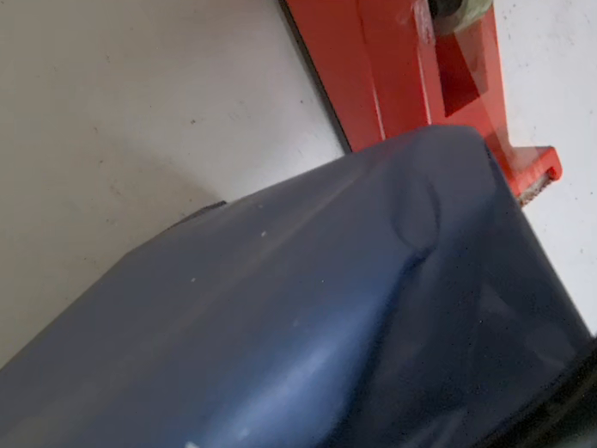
The front-to-back separation from point x=329, y=326 back to point x=63, y=88 is 4.5 in.
Point x=234, y=145 and point x=197, y=429 differ in depth, and the closer of them is point x=197, y=429.
From the viewpoint of this photo, point x=222, y=6 is 9.3 in away.
The distance between the lens and point x=315, y=4 is 9.0 in.
